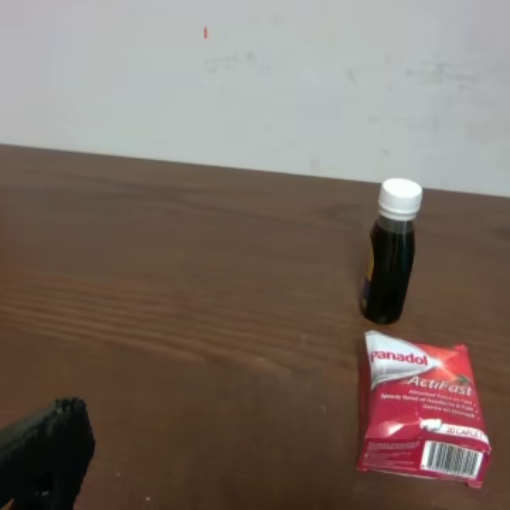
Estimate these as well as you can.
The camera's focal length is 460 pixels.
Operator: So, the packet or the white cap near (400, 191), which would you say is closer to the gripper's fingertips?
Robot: packet
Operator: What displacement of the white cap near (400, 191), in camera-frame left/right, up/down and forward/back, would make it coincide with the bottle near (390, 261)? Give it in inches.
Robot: left: 0.1, down: 1.9, forward: 0.8
